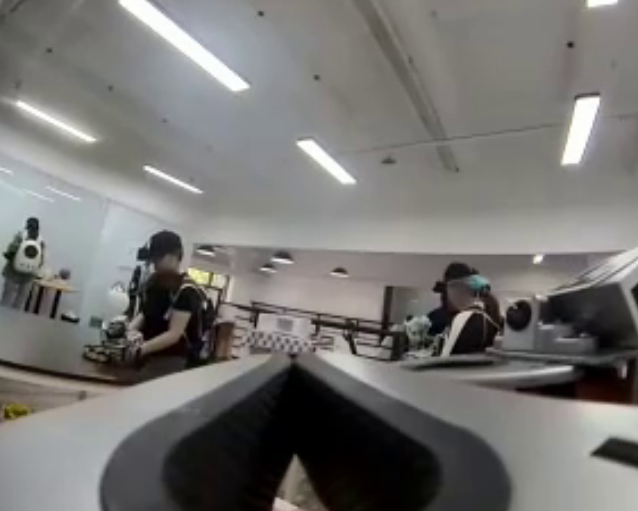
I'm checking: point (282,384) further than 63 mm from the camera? Yep.
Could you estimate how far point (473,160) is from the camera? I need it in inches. 179.2 in.
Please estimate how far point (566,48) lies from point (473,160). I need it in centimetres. 233.6 cm.
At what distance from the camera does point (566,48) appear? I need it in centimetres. 224.0 cm.
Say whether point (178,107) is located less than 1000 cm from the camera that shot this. Yep.
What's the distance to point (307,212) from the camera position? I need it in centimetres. 548.0 cm.
